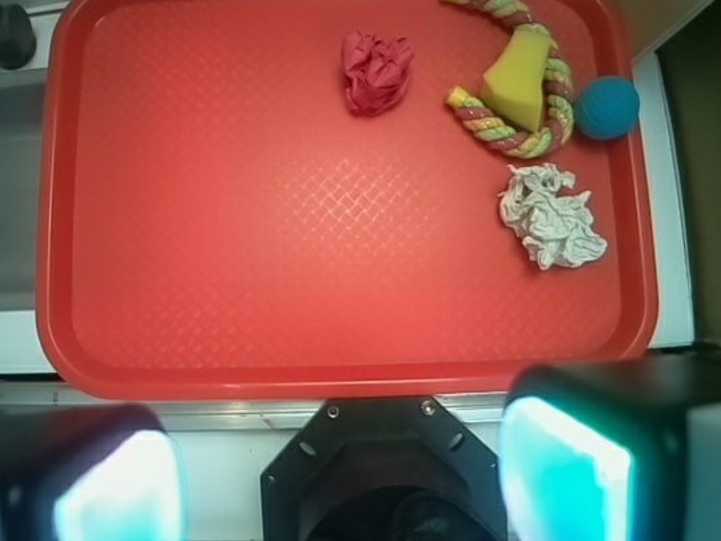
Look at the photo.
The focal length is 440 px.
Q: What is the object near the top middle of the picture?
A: It looks like a crumpled piece of red or pinkish paper.
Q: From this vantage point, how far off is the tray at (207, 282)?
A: 11.6 in
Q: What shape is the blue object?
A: It is round, like a ball.
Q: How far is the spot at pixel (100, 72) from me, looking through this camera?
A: 12.0 in
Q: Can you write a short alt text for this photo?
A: A red tray seen from above, with a few small colorful objects gathered toward its upper right side.
